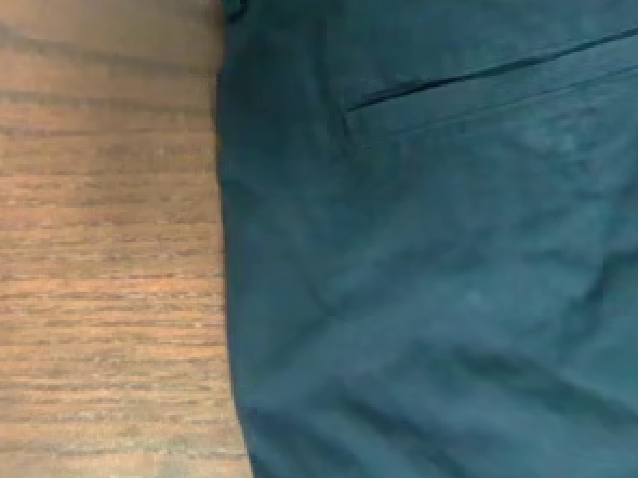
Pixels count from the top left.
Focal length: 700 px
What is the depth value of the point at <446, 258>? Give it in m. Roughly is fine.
Roughly 0.25 m from the viewpoint.
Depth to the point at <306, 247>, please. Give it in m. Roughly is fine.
It's roughly 0.24 m from the lens.
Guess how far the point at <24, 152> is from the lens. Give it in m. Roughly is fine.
Its depth is about 0.23 m.
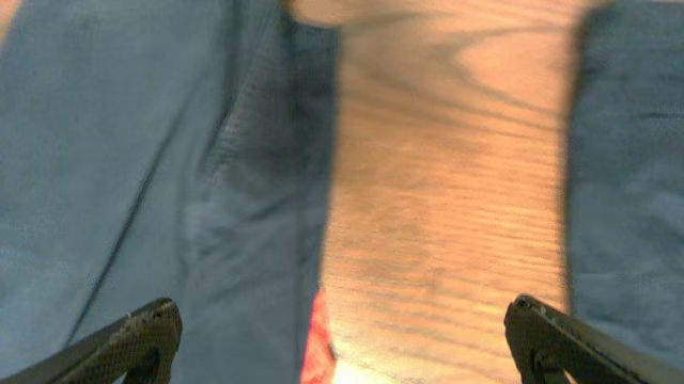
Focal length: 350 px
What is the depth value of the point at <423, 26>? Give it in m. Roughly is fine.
Roughly 0.28 m from the viewpoint.
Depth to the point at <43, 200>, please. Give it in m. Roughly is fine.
It's roughly 0.20 m from the lens.
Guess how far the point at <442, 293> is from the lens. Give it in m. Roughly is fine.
Its depth is about 0.26 m.
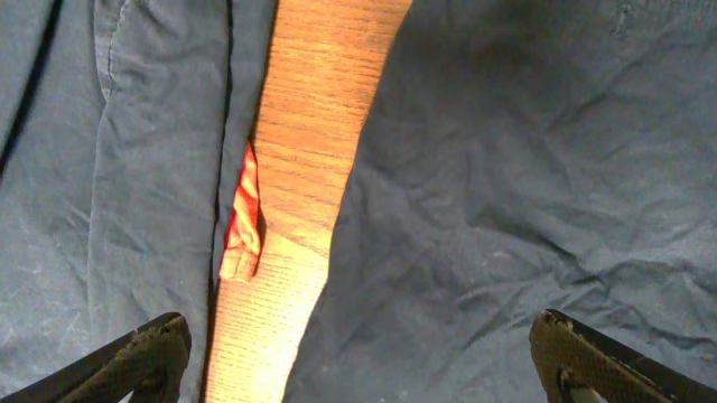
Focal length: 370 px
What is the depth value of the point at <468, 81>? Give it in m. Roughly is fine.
Roughly 0.23 m from the viewpoint.
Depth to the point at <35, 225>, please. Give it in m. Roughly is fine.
It's roughly 0.23 m from the lens.
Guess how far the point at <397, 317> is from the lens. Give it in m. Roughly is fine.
Its depth is about 0.24 m.
